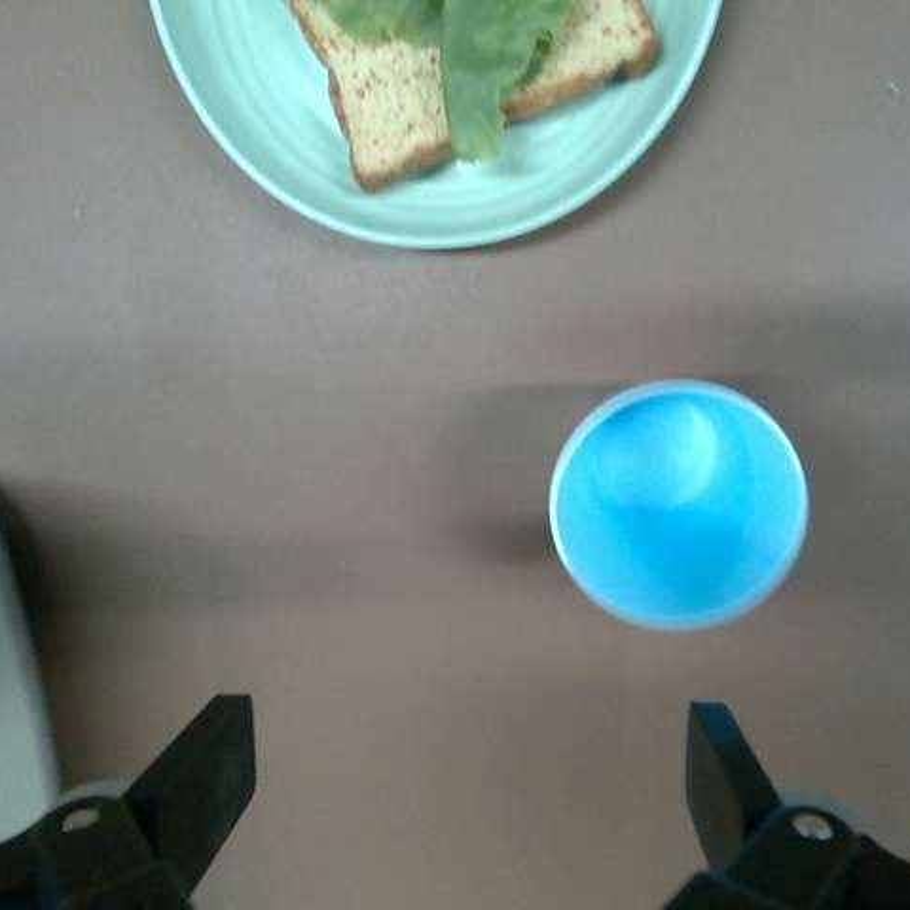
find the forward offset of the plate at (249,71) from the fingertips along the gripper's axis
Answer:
Approx. 12.4 centimeters.
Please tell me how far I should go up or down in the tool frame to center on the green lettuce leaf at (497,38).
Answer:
Up 19.2 centimeters.
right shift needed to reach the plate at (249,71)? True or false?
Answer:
False.
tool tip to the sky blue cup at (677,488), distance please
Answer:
Approx. 16.8 centimeters.
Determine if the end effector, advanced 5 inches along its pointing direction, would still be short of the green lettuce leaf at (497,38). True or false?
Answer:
False.
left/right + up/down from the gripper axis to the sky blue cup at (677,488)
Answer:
Right 7.6 centimeters / up 3.9 centimeters.
